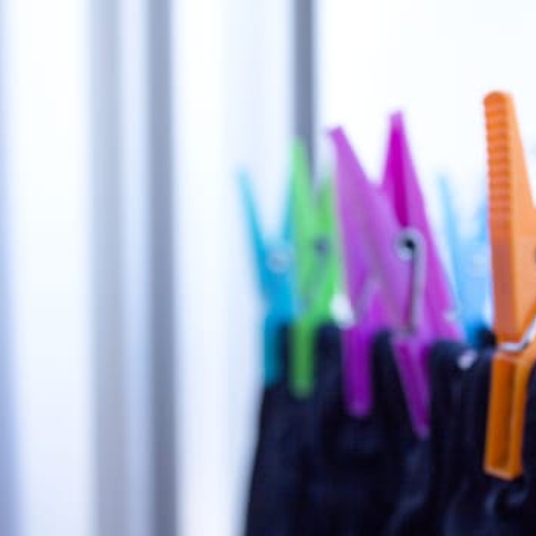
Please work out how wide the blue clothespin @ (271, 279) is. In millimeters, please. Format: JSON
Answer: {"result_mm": 10}
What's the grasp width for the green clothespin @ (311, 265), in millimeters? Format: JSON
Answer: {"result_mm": 11}
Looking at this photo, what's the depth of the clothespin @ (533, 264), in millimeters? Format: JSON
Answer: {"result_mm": 269}
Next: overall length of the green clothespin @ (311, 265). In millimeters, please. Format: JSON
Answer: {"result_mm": 66}
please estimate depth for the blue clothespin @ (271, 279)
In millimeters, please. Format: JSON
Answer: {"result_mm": 375}
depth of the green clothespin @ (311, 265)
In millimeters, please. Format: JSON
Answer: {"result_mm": 370}
